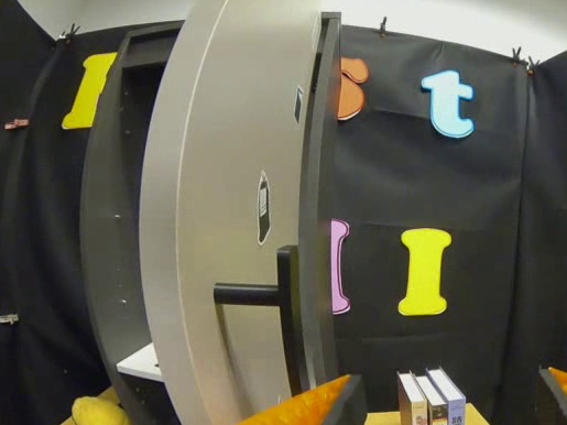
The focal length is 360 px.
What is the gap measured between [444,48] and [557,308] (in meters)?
1.090

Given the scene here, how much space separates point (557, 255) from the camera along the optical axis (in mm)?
784

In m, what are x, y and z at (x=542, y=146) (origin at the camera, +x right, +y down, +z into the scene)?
(0.823, -0.261, 0.910)

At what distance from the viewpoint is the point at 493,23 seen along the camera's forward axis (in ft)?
3.562

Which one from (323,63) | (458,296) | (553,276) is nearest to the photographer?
(323,63)

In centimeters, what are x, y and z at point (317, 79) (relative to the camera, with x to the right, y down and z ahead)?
(3.2, -19.9, 44.8)

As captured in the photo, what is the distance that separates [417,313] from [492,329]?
11.15 inches

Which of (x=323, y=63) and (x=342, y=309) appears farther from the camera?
(x=342, y=309)

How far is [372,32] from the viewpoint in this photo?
1.068 m

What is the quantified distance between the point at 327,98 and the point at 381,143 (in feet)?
2.101

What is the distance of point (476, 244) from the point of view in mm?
996

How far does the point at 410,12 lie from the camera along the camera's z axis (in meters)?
1.084

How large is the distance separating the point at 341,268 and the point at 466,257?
1.325ft

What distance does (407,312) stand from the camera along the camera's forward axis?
1.004 metres

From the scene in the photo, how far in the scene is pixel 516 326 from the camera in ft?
2.993

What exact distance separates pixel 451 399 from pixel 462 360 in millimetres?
620

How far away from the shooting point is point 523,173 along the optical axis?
0.997m

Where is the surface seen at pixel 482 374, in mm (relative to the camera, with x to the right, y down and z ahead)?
(623, 652, 955)

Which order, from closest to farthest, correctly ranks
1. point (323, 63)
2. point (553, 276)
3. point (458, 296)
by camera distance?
point (323, 63)
point (553, 276)
point (458, 296)

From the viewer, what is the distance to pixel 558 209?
31.55 inches

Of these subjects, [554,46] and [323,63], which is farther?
[554,46]

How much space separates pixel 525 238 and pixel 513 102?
57.7 cm

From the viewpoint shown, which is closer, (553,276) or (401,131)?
(553,276)
